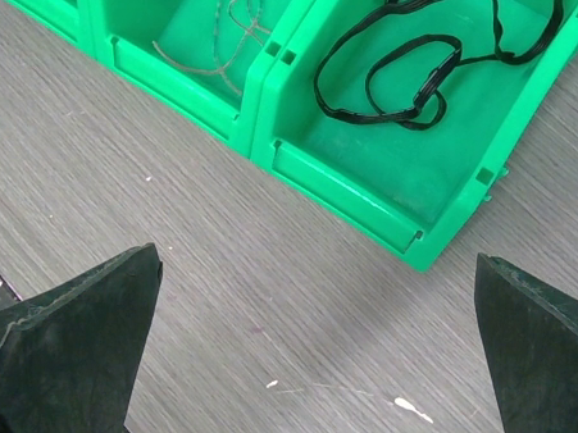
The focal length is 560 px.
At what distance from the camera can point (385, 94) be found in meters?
0.340

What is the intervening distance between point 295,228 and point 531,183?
14.8cm

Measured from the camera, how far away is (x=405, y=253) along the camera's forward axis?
0.992 ft

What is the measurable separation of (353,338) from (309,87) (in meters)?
0.156

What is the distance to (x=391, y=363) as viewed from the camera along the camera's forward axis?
34.1cm

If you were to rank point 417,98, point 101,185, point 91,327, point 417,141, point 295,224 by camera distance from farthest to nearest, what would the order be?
point 101,185 → point 295,224 → point 417,141 → point 417,98 → point 91,327

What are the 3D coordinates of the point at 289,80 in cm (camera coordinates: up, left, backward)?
(6.9, -0.1, -27.8)

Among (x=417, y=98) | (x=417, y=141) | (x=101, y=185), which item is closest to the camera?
(x=417, y=98)

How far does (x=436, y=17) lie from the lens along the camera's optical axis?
0.335 metres

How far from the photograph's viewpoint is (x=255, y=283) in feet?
1.193

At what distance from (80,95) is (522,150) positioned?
30.1cm

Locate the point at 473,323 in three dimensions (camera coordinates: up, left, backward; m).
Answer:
(-0.065, -0.112, -0.330)

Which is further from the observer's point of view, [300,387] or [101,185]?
[101,185]

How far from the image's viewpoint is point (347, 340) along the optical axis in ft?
1.143

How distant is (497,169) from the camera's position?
0.252m

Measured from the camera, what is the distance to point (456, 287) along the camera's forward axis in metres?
0.333

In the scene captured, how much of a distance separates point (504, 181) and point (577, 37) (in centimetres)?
10.3

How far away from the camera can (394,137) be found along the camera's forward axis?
0.339 m

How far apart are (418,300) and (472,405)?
7.0 cm

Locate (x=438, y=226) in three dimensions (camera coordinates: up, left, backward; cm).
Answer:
(-0.5, -7.6, -27.5)

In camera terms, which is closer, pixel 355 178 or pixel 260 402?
pixel 355 178

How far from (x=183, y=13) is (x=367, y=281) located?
0.216 m

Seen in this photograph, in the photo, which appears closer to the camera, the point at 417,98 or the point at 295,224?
the point at 417,98
